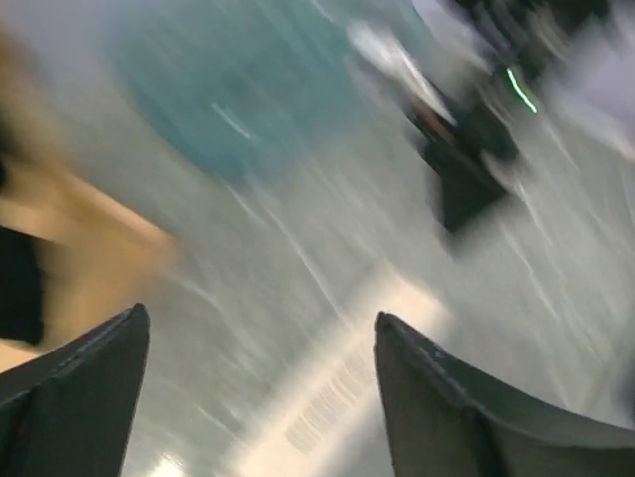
what depth is pixel (512, 8) at
Give it in cm. Answer in JSON.
Answer: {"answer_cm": 37.2}
what depth is pixel (420, 415) at
Give it in cm. Answer in JSON.
Answer: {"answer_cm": 10.2}
what depth is pixel (612, 123) at
Give it in cm. Answer in JSON.
Answer: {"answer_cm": 73.3}
what depth is pixel (226, 390) at
Give it in cm. Answer in JSON.
Answer: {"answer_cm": 50.1}
what depth is pixel (84, 163) at
Give it in cm. Answer in JSON.
Answer: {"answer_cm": 59.4}
what depth is pixel (555, 44) at
Give it in cm. Answer in JSON.
Answer: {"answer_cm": 37.1}
Tell me the distance between the camera and pixel (200, 201). Give it in cm. Answer in JSON.
Answer: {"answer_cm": 59.2}
